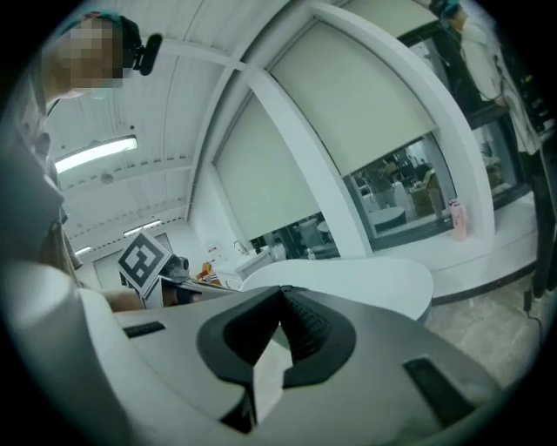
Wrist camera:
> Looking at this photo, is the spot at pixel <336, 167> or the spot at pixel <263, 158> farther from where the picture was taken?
spot at pixel <263, 158>
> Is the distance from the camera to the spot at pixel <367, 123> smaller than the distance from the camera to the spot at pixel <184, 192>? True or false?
True.
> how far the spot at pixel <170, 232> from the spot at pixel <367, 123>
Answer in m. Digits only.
6.59
